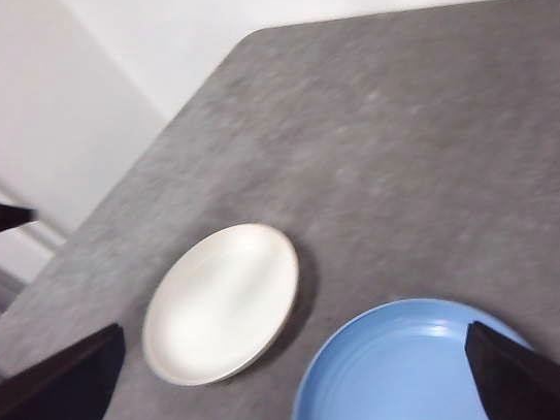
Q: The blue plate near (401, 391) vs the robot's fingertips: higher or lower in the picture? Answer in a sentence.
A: The blue plate near (401, 391) is lower in the picture.
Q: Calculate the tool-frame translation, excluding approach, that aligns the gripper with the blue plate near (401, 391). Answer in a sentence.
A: It's 86 mm to the right and 190 mm down.
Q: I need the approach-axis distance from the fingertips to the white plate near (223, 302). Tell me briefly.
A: 366 mm in the pointing direction.
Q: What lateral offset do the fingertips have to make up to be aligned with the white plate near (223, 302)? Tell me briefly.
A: 83 mm to the left.
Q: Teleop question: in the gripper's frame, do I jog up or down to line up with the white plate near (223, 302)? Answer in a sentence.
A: The gripper should go down.
